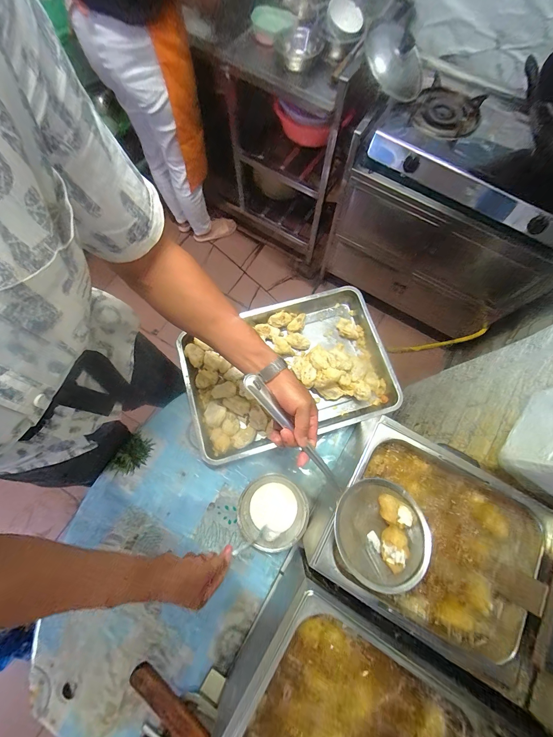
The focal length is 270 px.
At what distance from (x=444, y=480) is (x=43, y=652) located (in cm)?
86.4

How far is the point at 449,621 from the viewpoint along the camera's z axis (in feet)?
1.378

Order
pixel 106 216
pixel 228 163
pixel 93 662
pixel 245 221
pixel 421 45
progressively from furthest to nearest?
pixel 245 221
pixel 228 163
pixel 421 45
pixel 93 662
pixel 106 216

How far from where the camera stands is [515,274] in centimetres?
89.9

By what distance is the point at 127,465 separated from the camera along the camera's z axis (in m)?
0.650

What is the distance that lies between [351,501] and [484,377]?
1.892 ft

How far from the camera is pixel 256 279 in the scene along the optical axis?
5.349ft

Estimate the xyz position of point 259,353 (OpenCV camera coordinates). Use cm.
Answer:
(-2.5, -2.1, 40.8)

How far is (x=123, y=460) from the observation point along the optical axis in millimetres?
653

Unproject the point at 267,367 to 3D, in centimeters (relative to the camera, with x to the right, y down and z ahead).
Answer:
(-1.3, -0.1, 41.0)

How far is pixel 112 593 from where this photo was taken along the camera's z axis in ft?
1.125

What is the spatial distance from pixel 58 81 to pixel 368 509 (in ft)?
1.918

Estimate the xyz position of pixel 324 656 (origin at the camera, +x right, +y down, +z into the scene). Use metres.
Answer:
(0.076, 0.455, 0.416)

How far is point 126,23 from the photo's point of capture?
733 mm

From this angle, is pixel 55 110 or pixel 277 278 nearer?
pixel 55 110

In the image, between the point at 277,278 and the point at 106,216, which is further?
the point at 277,278

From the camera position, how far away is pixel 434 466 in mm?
488

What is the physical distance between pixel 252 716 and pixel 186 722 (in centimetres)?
15.6

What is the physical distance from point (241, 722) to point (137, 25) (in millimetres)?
1483

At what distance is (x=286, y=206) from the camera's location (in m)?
1.422

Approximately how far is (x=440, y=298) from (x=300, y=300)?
0.757 m

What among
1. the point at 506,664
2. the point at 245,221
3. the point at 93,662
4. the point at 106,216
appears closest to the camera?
the point at 106,216

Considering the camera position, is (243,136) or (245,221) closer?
(243,136)
